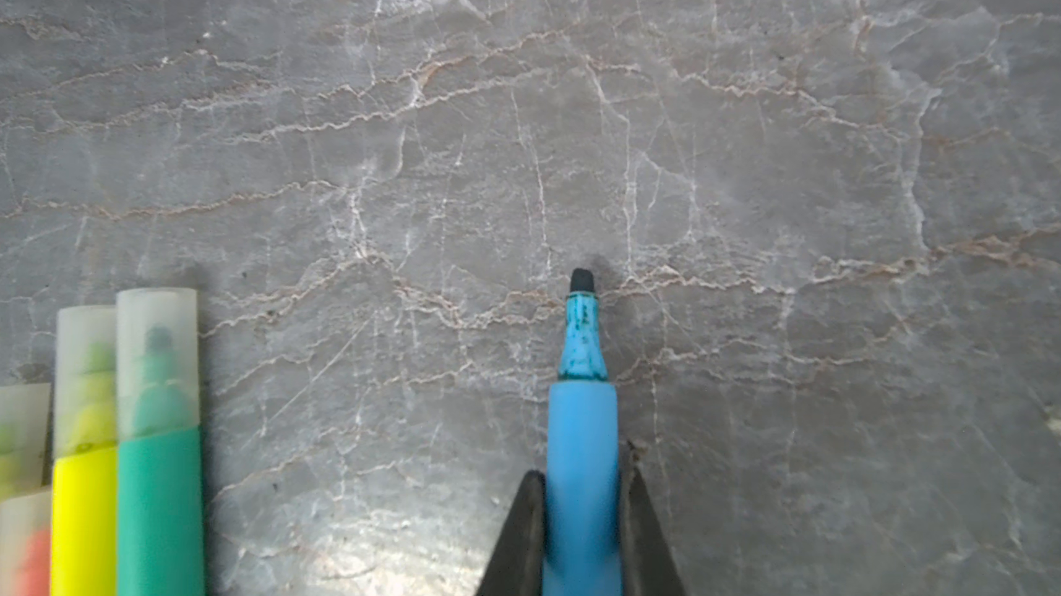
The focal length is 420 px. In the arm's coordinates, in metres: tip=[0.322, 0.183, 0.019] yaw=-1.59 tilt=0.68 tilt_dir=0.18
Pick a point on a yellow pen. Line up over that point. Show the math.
Yellow pen: pixel (83, 567)
Going straight down, the gripper lands at: (574, 497)
Error right in the picture: about -0.119 m
Error up in the picture: about -0.017 m
Picture right, in the arm's axes = (cos(yaw), sin(yaw)) = (cos(-1.59), sin(-1.59)) = (-0.019, -1.000)
Picture up, in the arm's axes = (-sin(yaw), cos(yaw)) = (1.000, -0.019)
Move = error right * picture right + error up * picture up = -0.119 * (-0.019, -1.000) + (-0.017) * (1.000, -0.019) = (-0.015, 0.119) m
New position = tip + move = (0.322, 0.183) + (-0.015, 0.119) = (0.307, 0.302) m
Distance to move = sqrt((-0.015)^2 + 0.119^2) = 0.120 m
Already lined up (within 0.02 m)? 0.120 >= 0.02, so no
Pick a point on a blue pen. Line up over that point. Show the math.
Blue pen: pixel (583, 570)
Going straight down, the gripper lands at: (574, 497)
Error right in the picture: about 0.004 m
Error up in the picture: about -0.008 m
Picture right, in the arm's axes = (cos(yaw), sin(yaw)) = (cos(-1.59), sin(-1.59)) = (-0.019, -1.000)
Picture up, in the arm's axes = (-sin(yaw), cos(yaw)) = (1.000, -0.019)
Move = error right * picture right + error up * picture up = 0.004 * (-0.019, -1.000) + (-0.008) * (1.000, -0.019) = (-0.008, -0.004) m
New position = tip + move = (0.322, 0.183) + (-0.008, -0.004) = (0.314, 0.179) m
Distance to move = sqrt((-0.008)^2 + (-0.004)^2) = 0.009 m
Already lined up (within 0.02 m)? 0.009 < 0.02, so yes
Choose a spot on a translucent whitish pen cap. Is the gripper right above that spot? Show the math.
Translucent whitish pen cap: pixel (158, 312)
Going straight down, the gripper lands at: (574, 497)
Error right in the picture: about -0.109 m
Error up in the picture: about 0.040 m
Picture right, in the arm's axes = (cos(yaw), sin(yaw)) = (cos(-1.59), sin(-1.59)) = (-0.019, -1.000)
Picture up, in the arm's axes = (-sin(yaw), cos(yaw)) = (1.000, -0.019)
Move = error right * picture right + error up * picture up = -0.109 * (-0.019, -1.000) + 0.040 * (1.000, -0.019) = (0.042, 0.108) m
New position = tip + move = (0.322, 0.183) + (0.042, 0.108) = (0.364, 0.291) m
Distance to move = sqrt(0.042^2 + 0.108^2) = 0.116 m
Lined up (within 0.02 m)? 0.116 >= 0.02, so no
